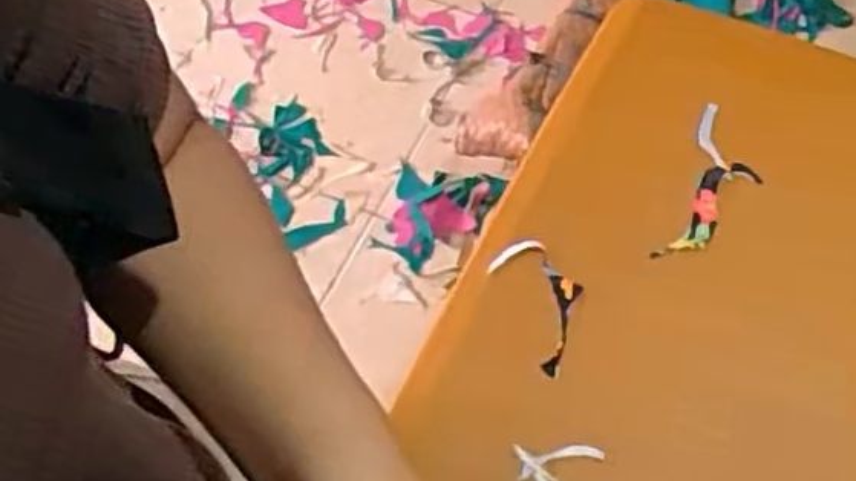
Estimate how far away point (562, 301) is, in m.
0.60
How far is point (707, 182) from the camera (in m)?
0.65
